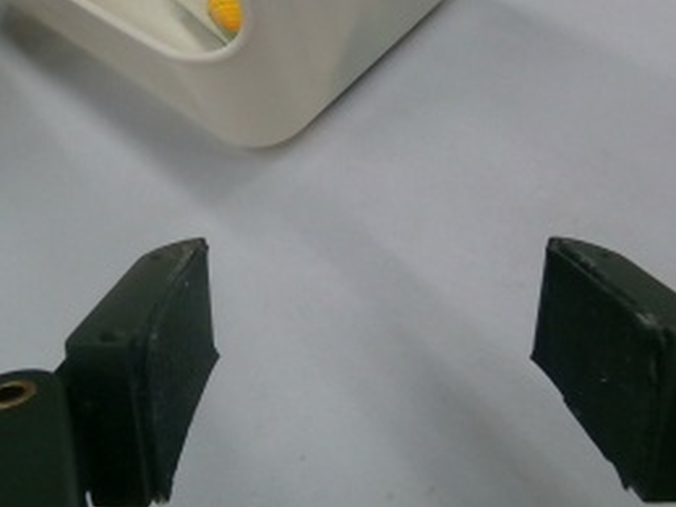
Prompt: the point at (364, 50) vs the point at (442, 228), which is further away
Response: the point at (364, 50)

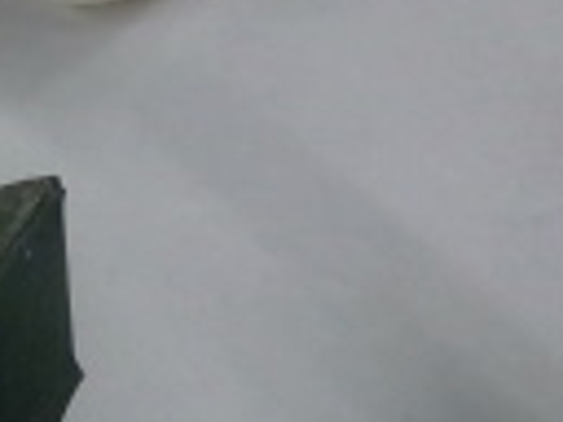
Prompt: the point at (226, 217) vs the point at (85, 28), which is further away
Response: the point at (85, 28)

